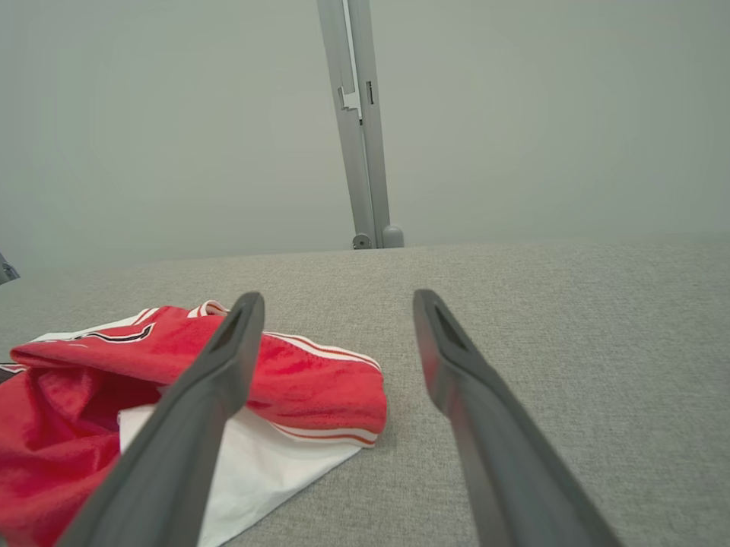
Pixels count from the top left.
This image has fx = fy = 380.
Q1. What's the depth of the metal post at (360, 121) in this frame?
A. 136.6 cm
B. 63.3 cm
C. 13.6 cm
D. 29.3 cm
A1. B

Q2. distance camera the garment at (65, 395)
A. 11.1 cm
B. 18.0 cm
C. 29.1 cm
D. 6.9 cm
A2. B

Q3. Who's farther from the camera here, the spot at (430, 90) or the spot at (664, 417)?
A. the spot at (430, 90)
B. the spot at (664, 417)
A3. A

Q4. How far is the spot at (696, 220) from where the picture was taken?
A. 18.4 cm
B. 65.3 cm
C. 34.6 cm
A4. B

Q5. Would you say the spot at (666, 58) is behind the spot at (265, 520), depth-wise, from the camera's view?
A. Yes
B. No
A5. A

